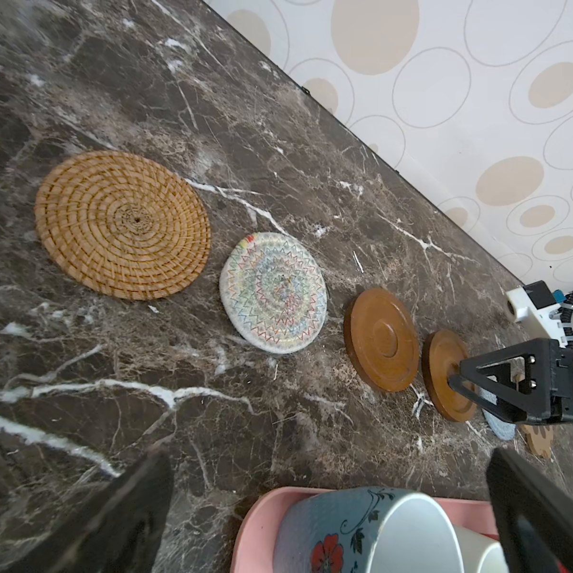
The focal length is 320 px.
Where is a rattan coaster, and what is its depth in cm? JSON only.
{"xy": [122, 225], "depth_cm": 22.3}
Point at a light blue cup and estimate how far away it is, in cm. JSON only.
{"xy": [365, 530], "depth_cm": 16.2}
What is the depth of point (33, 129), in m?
0.210
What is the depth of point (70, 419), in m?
0.179
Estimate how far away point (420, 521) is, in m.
0.196
